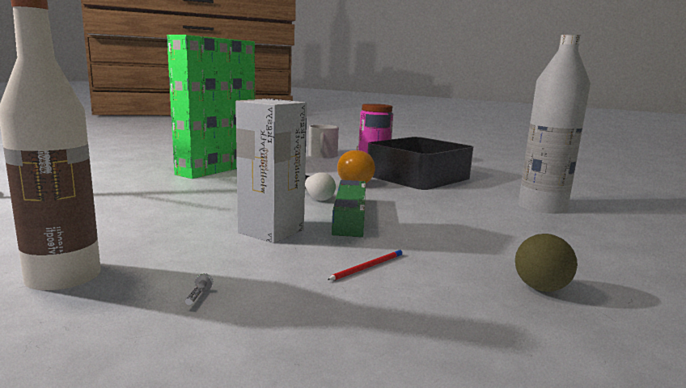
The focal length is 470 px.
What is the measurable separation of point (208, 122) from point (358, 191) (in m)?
0.395

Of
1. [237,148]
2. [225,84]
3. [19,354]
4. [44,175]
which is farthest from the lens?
[225,84]

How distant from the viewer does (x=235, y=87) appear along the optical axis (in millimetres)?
1039

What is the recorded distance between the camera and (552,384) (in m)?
0.385

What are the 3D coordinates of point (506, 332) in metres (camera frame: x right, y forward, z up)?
(0.159, 0.458, -0.135)

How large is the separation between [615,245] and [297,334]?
530mm

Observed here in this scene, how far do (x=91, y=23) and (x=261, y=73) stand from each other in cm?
68.1

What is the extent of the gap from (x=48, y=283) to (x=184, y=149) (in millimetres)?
514

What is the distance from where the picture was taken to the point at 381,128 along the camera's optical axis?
1.147 meters

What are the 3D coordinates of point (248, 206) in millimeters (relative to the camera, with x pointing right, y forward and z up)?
(-133, 666, -18)

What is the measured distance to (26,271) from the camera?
0.497 meters

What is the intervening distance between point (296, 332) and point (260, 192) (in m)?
0.256

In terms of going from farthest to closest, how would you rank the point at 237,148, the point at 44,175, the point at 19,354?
the point at 237,148
the point at 44,175
the point at 19,354

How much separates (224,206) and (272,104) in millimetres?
269

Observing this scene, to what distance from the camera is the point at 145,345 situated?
412 mm

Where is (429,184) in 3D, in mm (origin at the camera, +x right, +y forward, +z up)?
(182, 982, 19)

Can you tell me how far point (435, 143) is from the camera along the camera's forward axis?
1.162m

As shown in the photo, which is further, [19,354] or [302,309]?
[302,309]

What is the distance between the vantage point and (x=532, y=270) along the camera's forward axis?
20.64 inches

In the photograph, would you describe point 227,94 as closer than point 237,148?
No

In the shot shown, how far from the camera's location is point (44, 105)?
456mm

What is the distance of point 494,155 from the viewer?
141.6 cm
